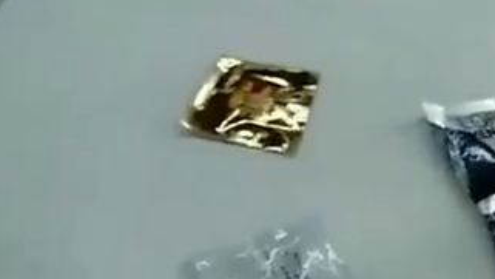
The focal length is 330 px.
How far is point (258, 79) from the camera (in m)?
0.188
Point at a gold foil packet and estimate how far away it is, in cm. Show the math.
Pixel: (252, 104)
Edges: (200, 91), (307, 115)
Span in the image = √((307 - 200)² + (115 - 91)²) = 110 px
True span ≈ 6.3 cm
Distance = focal length · true span / span in the image = 330 · 6.3 / 110 = 18.9 cm
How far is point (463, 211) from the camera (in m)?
0.141
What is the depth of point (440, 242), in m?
0.134
